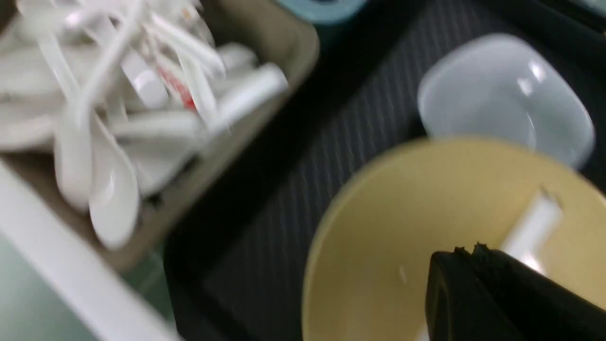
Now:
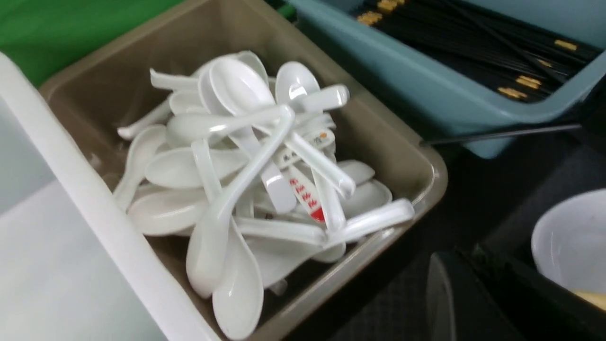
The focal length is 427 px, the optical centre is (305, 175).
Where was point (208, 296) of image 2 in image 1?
[85, 209]
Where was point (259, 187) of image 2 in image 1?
[125, 81]
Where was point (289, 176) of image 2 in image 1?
[155, 65]
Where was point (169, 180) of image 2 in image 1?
[18, 88]
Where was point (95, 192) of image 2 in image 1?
out of view
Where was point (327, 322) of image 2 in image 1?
[232, 218]
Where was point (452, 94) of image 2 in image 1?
out of view
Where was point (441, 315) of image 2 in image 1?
on the gripper
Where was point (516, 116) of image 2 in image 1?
out of view
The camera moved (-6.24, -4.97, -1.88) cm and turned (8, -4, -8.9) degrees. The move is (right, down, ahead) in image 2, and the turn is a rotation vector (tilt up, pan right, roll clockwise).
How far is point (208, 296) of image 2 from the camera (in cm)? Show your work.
Same point in image 1: (85, 209)
Lens distortion: small
Corrected for the turn = (85, 209) rotated by (-8, 4, 8.9) degrees = (111, 236)
Parallax in x = 111 - 208 = -97 px
Pixels from centre = 111 - 305 = -194 px
Depth = (focal length × move right - pixels from centre × move ahead) / parallax = (427 × (-6.24) - (-194) × (-1.88)) / (-97) = (-2664.48 - 364.72) / (-97) = -3029.2 / (-97) = 31.2 cm
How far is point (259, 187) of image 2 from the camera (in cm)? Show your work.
Same point in image 1: (125, 81)
Lens distortion: small
Corrected for the turn = (125, 81) rotated by (-8, 4, 8.9) degrees = (174, 120)
Parallax in x = 174 - 259 = -85 px
Pixels from centre = 174 - 305 = -131 px
Depth = (focal length × move right - pixels from centre × move ahead) / parallax = (427 × (-6.24) - (-131) × (-1.88)) / (-85) = (-2664.48 - 246.28) / (-85) = -2910.76 / (-85) = 34.2 cm
